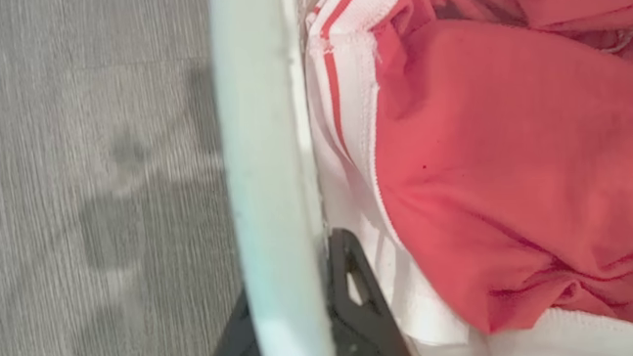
[request] Report the depth value at the point at (436, 9).
[reply] about 0.189 meters
[request] Estimate, in the real 3D scene, the distance from the point at (461, 107) to the point at (522, 34).
[reply] about 0.034 meters
[request] How far away from the viewer does the point at (601, 79) sit?
[reply] about 0.167 meters
[request] Less than 0.29 meters from the camera: is that where the point at (522, 34) is?
[reply] yes
[request] Camera distance of the point at (558, 331)?
[reply] about 0.174 meters
[request] The point at (632, 134) is how far from the point at (436, 9)?
[reply] about 0.085 meters
[request] Depth to the point at (461, 107), please.
[reply] about 0.171 meters
